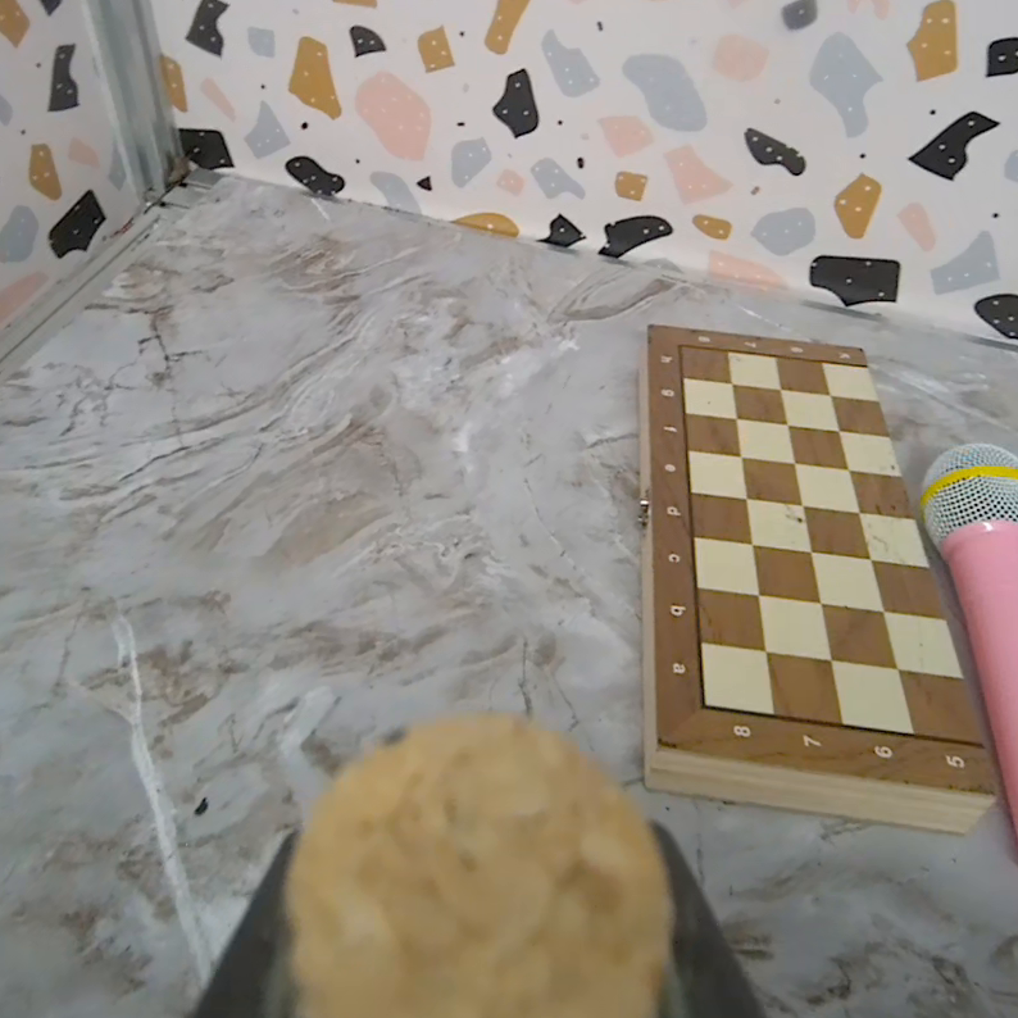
Judging by the image, how wide do you think the chessboard is? No need to be exact. Answer in a sentence. The real width of the chessboard is roughly 13 cm.
What depth would a depth sensor at the camera report for the chessboard? No need to be exact. Answer in a sentence. The depth of the chessboard is 33 cm.
